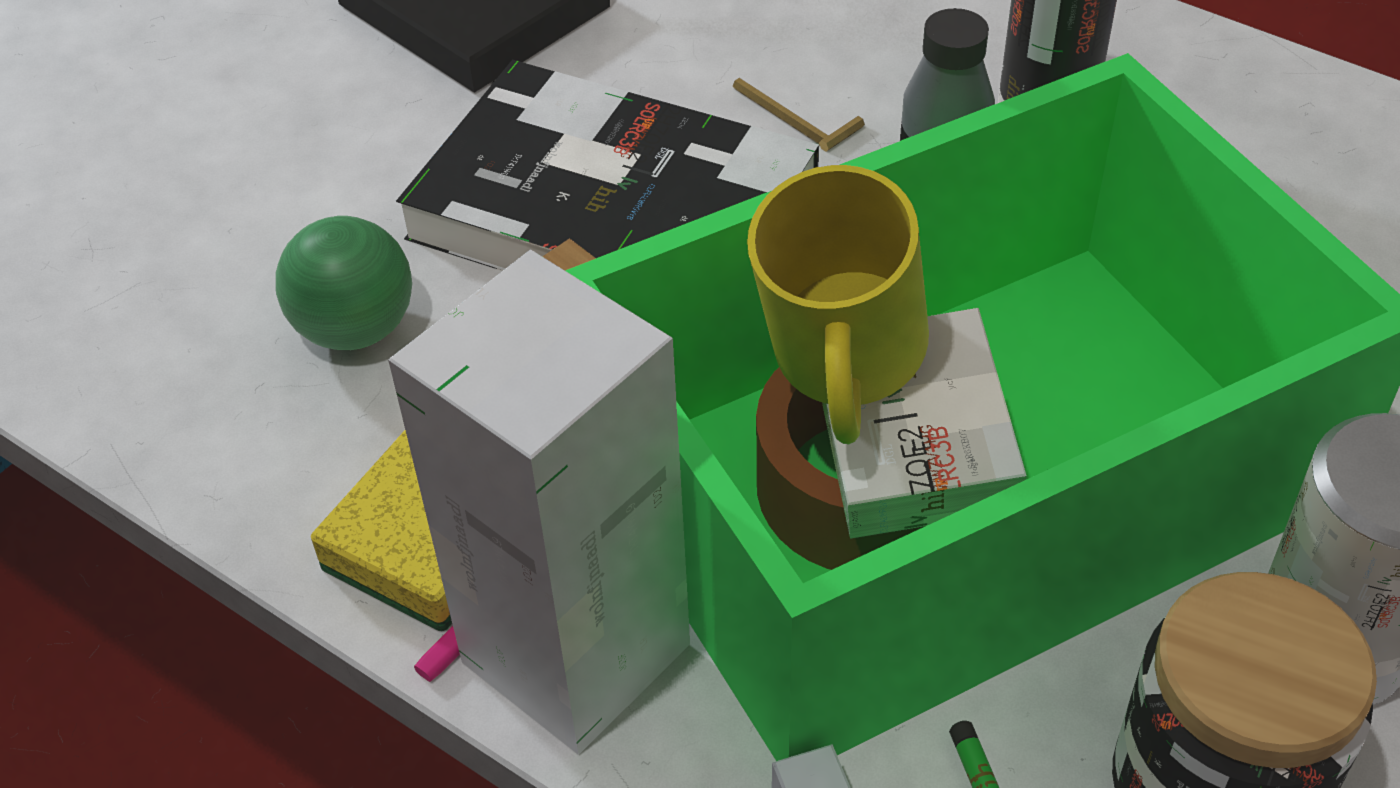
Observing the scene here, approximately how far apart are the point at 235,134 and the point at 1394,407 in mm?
638

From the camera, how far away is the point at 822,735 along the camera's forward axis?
2.300 feet

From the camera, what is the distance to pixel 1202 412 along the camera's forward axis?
681mm

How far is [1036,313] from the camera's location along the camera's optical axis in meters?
0.878

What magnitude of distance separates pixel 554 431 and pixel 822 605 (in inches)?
4.81

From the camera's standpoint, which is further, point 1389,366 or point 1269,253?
point 1269,253

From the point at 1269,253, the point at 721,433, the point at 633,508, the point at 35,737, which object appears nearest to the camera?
the point at 633,508

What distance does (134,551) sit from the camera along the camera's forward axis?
60.77 inches

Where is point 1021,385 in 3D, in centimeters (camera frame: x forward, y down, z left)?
(84.7, -0.4, -15.7)

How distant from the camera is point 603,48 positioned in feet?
3.388

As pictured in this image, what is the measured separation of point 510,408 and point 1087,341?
379 millimetres

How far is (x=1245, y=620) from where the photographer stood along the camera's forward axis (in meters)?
0.641

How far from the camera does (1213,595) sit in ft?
2.127

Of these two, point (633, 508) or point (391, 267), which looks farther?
point (391, 267)

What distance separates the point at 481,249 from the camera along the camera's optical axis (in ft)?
2.983

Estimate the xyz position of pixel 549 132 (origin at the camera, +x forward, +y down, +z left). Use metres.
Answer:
(0.941, -0.142, 0.082)

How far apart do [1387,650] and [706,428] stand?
31.8cm
